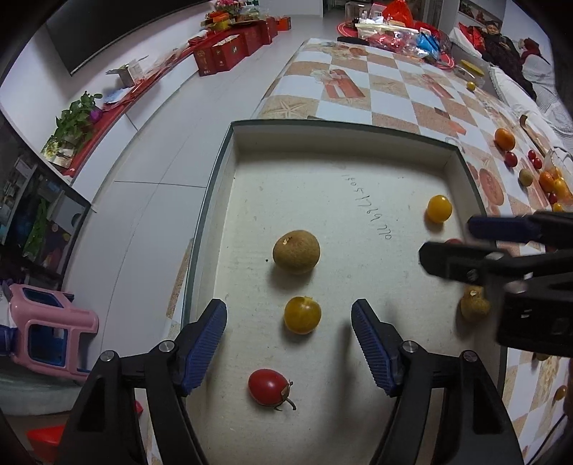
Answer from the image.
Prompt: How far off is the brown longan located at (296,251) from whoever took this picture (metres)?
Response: Maybe 0.123 metres.

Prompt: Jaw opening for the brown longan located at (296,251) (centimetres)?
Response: 2.7 centimetres or so.

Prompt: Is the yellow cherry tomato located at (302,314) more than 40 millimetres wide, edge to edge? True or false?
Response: False

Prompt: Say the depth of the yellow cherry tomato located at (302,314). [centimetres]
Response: That's 11.5 centimetres.

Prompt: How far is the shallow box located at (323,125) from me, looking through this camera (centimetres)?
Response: Somewhere near 15.7 centimetres.

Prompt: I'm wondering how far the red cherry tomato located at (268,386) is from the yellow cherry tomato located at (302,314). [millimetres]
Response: Straight line: 45 millimetres.

